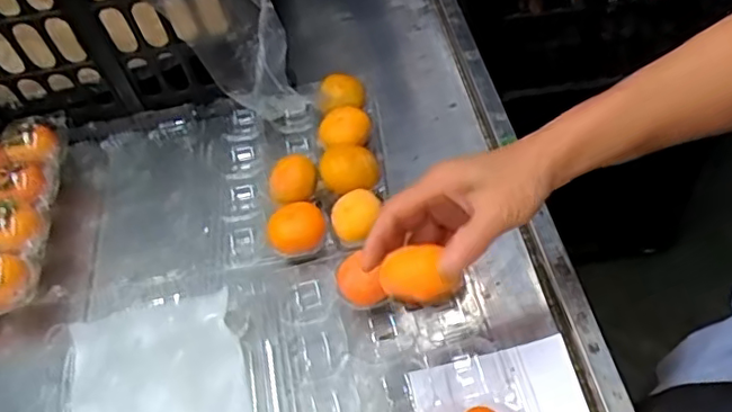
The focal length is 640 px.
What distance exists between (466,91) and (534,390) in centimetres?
33.3

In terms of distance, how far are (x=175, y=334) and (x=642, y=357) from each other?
103.2 centimetres

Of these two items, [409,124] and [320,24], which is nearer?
[409,124]

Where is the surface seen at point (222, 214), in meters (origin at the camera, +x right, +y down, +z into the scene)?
(-0.132, 0.009, 0.612)

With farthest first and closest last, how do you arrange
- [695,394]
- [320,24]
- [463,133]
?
1. [320,24]
2. [463,133]
3. [695,394]

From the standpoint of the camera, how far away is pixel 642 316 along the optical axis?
50.77 inches

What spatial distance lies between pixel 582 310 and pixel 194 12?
442 mm

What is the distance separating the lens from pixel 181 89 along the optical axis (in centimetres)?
70.9

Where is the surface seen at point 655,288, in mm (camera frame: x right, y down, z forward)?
(633, 179, 1329)

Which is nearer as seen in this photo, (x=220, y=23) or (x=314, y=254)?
(x=314, y=254)

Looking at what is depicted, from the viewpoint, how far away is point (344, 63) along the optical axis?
0.745 meters

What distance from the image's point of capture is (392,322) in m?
0.512

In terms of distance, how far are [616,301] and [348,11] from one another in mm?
882

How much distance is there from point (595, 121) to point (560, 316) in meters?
0.169

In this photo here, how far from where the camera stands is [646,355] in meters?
1.239

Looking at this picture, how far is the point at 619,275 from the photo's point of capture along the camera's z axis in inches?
54.93

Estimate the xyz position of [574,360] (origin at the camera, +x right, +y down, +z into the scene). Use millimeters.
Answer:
(160, 118, 468)

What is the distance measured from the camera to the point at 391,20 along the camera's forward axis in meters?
0.784

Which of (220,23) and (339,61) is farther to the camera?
(339,61)

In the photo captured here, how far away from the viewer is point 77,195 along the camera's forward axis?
71.1 cm

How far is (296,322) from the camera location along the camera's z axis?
52.0cm

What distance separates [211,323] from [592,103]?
33.6 cm

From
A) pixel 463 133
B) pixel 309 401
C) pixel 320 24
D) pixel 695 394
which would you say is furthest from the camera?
pixel 320 24
